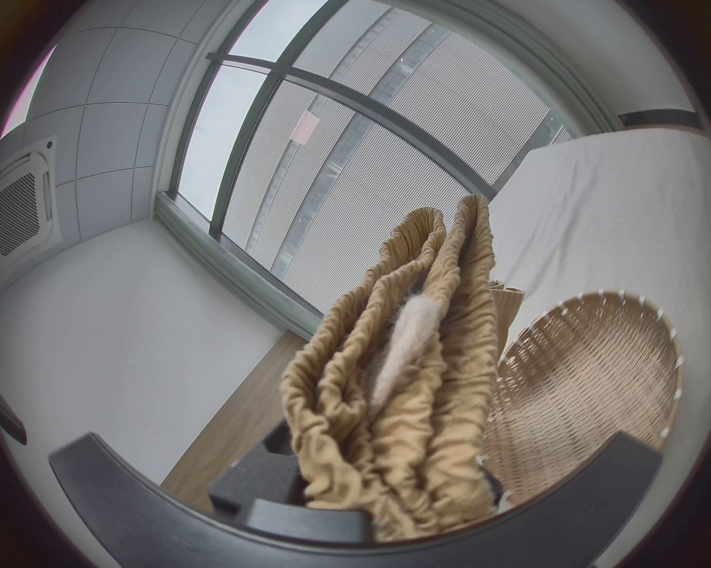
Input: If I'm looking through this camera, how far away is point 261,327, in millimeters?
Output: About 1510 millimeters.
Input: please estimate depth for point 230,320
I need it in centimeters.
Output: 137.5 centimeters or so.
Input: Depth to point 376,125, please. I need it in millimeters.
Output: 934 millimeters.
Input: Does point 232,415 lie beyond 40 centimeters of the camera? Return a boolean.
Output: true
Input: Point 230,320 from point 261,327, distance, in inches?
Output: Somewhere around 10.4 inches.
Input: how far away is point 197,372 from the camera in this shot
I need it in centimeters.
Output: That's 95.6 centimeters.
